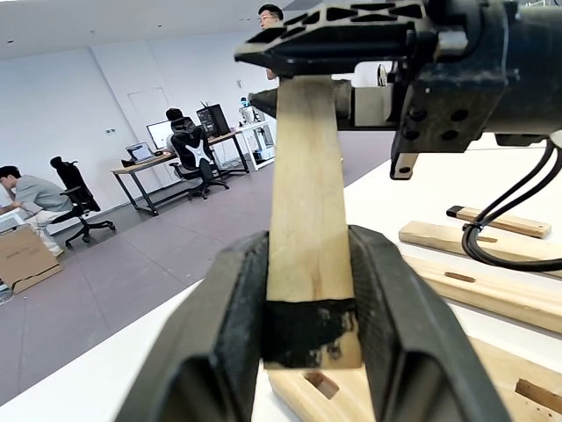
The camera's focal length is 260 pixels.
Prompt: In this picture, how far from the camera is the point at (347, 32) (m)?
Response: 0.103 m

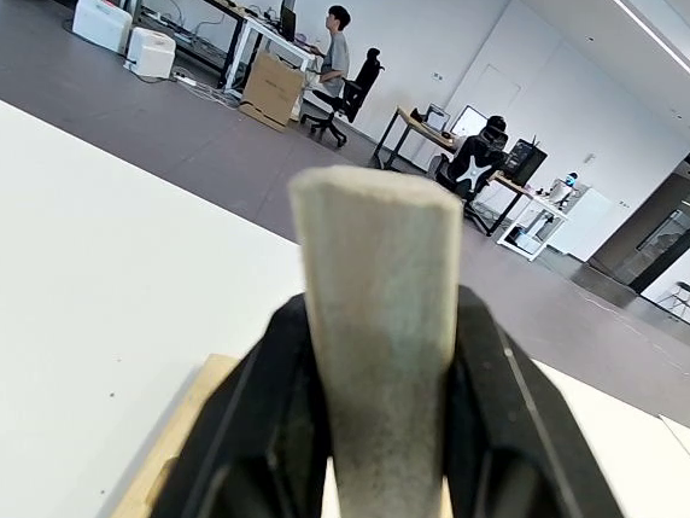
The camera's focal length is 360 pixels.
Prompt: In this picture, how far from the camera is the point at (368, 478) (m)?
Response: 0.072 m

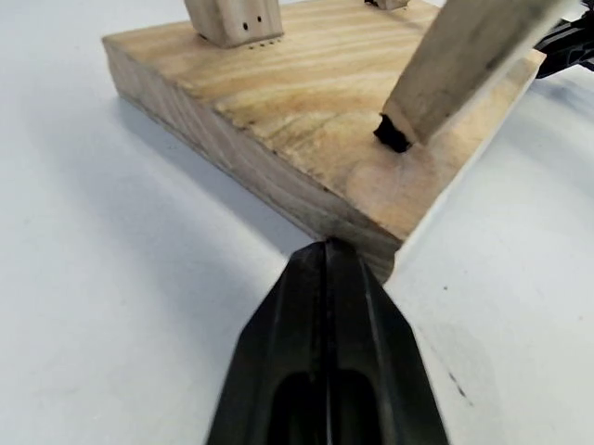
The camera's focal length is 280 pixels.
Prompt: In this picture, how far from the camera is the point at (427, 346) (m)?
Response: 0.089 m

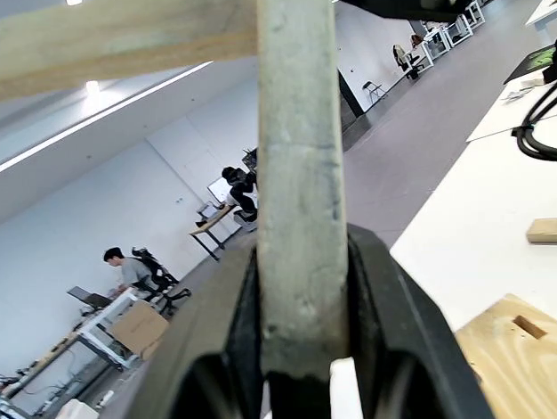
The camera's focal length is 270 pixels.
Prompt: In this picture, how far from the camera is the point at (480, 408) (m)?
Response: 0.040 m

